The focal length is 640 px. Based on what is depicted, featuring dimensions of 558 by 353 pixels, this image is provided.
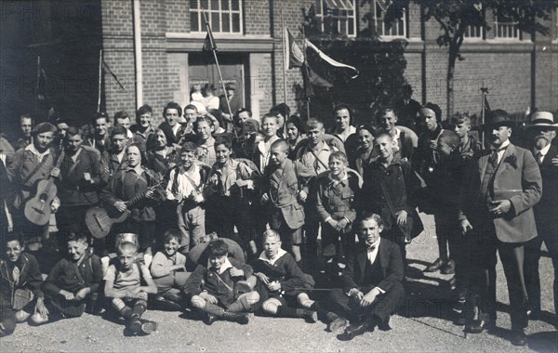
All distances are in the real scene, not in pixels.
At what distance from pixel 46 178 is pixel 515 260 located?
519 cm

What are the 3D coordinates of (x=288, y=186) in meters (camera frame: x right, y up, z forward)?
(0.10, -0.10, 6.76)

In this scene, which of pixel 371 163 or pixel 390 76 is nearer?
pixel 371 163

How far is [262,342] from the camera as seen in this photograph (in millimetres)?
5496

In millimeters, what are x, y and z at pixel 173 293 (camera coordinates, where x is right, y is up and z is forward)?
(-1042, -1152, 6305)

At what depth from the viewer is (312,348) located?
5.33m

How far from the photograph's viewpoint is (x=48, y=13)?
13.2 m

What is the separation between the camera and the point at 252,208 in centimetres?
713

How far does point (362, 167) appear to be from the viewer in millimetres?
6879

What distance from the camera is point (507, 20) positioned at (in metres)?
13.3

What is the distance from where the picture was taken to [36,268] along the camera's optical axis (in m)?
6.24

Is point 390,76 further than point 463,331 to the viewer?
Yes

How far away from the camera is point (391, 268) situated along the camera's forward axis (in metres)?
5.88

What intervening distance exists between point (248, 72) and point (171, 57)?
6.86ft

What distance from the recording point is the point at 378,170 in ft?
20.9

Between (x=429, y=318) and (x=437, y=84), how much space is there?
13.2 meters

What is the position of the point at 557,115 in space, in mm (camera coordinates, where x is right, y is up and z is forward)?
(2744, 600, 6293)

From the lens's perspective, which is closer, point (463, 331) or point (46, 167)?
point (463, 331)

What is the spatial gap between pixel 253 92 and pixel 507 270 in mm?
9567

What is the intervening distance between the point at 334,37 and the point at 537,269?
10.8 m

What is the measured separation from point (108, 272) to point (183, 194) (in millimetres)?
1182

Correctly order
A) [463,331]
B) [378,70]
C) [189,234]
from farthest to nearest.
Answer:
1. [378,70]
2. [189,234]
3. [463,331]

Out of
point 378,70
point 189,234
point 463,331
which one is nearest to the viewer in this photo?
point 463,331
